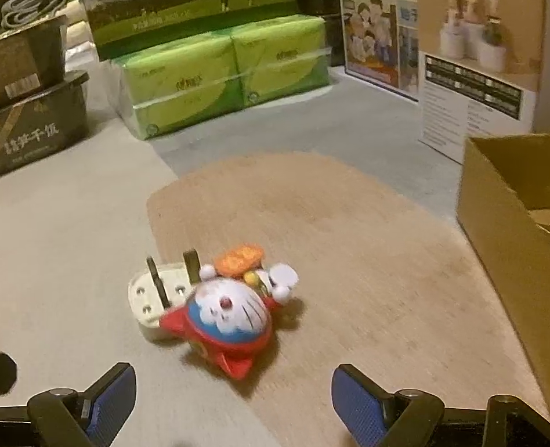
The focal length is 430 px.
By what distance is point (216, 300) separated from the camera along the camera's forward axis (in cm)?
20.1

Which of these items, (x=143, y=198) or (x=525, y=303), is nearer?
(x=525, y=303)

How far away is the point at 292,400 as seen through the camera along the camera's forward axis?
0.200 m

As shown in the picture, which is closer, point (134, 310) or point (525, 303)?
point (525, 303)

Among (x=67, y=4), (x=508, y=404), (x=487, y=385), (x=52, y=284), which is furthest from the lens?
(x=67, y=4)

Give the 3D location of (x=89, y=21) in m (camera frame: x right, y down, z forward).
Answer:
(-0.210, -0.243, 0.437)

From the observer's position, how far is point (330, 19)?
0.580 meters

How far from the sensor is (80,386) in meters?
0.214

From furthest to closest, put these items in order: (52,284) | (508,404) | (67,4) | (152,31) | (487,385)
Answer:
(67,4) → (152,31) → (52,284) → (487,385) → (508,404)

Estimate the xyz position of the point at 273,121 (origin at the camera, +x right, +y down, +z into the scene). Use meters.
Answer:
(0.000, -0.115, 0.478)

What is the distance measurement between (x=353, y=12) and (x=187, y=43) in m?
0.226

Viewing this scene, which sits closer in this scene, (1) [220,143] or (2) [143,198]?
(2) [143,198]

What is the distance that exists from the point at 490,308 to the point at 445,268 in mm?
42

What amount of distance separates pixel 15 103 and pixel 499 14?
1.693 ft

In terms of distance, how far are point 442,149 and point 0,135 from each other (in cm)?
50.0

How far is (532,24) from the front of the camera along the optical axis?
242 mm

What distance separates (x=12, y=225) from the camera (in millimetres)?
370

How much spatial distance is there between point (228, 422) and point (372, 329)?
0.308ft

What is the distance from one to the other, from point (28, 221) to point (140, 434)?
273 mm

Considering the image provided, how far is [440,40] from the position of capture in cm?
33.3

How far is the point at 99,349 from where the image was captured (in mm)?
236

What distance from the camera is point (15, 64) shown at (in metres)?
0.431

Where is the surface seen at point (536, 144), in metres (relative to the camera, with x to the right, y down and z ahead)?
(0.188, -0.060, 0.266)
